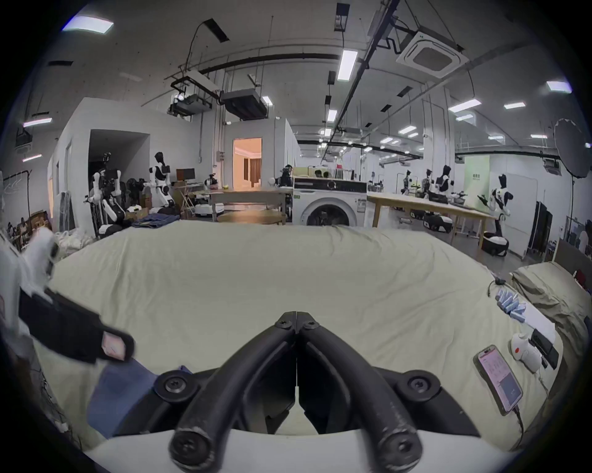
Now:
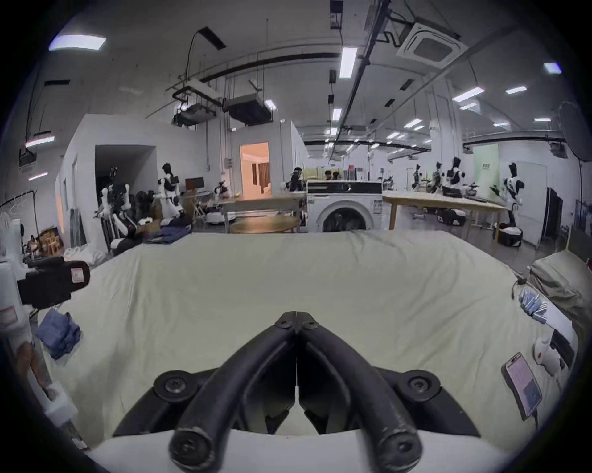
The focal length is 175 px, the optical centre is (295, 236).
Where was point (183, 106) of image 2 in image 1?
[180, 96]
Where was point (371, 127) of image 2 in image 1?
[365, 130]
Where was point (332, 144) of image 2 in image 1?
[325, 145]
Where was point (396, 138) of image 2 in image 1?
[389, 143]
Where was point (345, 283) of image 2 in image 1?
[319, 268]
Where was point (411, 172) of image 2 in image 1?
[401, 178]
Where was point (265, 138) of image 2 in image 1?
[258, 134]
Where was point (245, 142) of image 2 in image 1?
[239, 137]
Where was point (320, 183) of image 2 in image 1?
[306, 180]
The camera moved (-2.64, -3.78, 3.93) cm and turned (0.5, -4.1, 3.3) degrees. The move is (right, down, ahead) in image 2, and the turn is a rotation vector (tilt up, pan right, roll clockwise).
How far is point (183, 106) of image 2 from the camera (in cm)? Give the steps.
Match in image 1: (180, 96)
Lens distortion: too large to triangulate
Depth ≈ 366.8 cm
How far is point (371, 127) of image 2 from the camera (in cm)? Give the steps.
Match in image 1: (365, 130)
Lens distortion: too large to triangulate
Depth ≈ 727.7 cm
